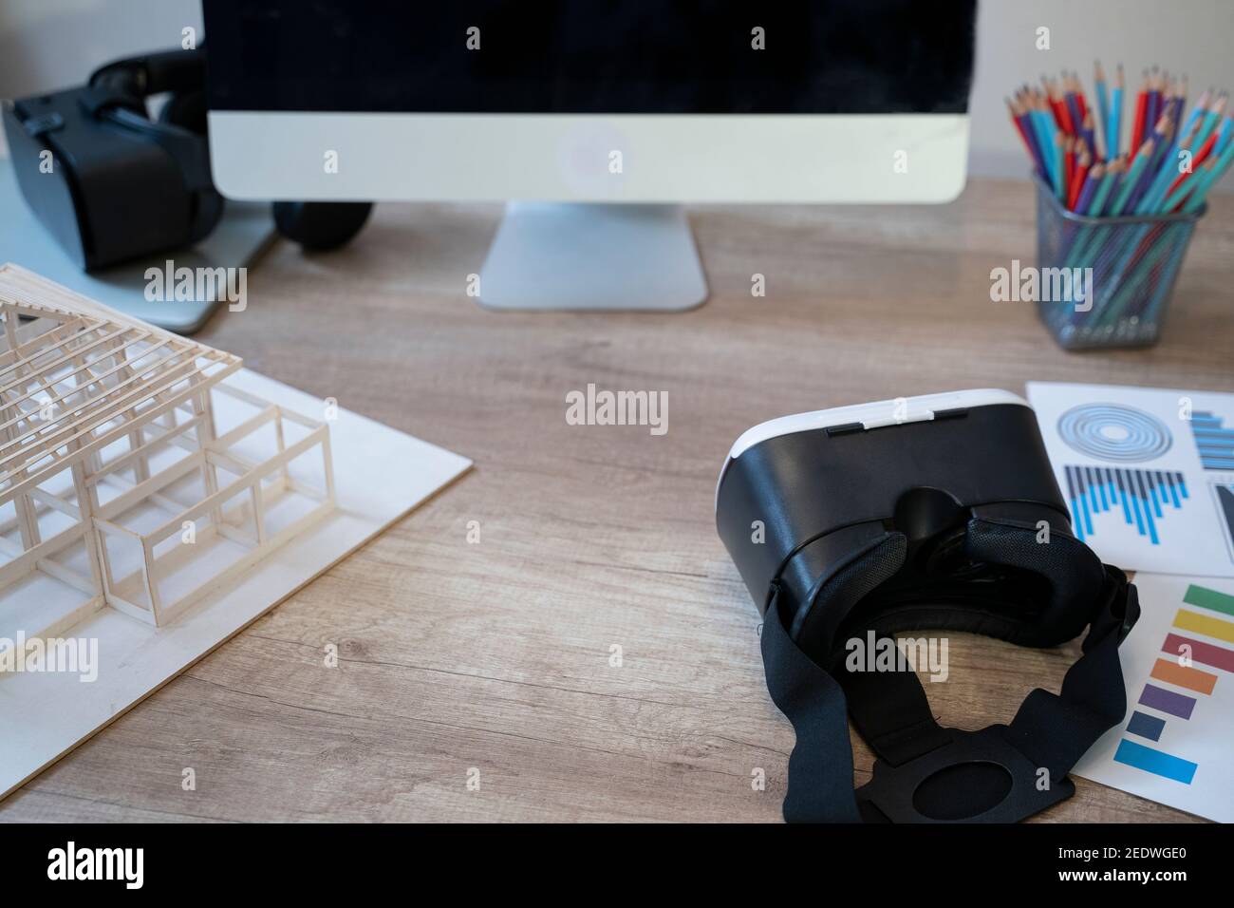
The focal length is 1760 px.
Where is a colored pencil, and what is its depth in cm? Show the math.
Position in the image: (1102, 113)
Endpoints: (1098, 61), (1107, 159)
Size in the image = sqrt((1107 - 1098)^2 + (159 - 61)^2) = 98 px
Actual size ≈ 6.6 cm
Distance from the camera = focal length * actual size / size in the image = 1760 * 6.6 / 98 = 118.5 cm
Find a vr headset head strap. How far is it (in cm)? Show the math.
Position in the image: (936, 744)
Endpoints: (791, 755), (1124, 707)
Size in the image = sqrt((1124 - 791)^2 + (755 - 707)^2) = 336 px
Actual size ≈ 17.6 cm
Distance from the camera = focal length * actual size / size in the image = 1760 * 17.6 / 336 = 92.2 cm
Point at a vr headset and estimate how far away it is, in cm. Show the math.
Position in the image: (916, 568)
Endpoints: (846, 409), (1004, 821)
Size in the image = sqrt((1004 - 846)^2 + (821 - 409)^2) = 441 px
Actual size ≈ 23.6 cm
Distance from the camera = focal length * actual size / size in the image = 1760 * 23.6 / 441 = 94.2 cm
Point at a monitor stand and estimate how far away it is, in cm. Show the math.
Position in the image: (592, 258)
Endpoints: (489, 258), (701, 263)
Size in the image = sqrt((701 - 489)^2 + (263 - 258)^2) = 212 px
Actual size ≈ 15.9 cm
Distance from the camera = focal length * actual size / size in the image = 1760 * 15.9 / 212 = 132.0 cm
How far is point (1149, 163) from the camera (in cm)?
116.2
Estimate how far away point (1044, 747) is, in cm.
91.7
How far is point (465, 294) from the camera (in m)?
1.29
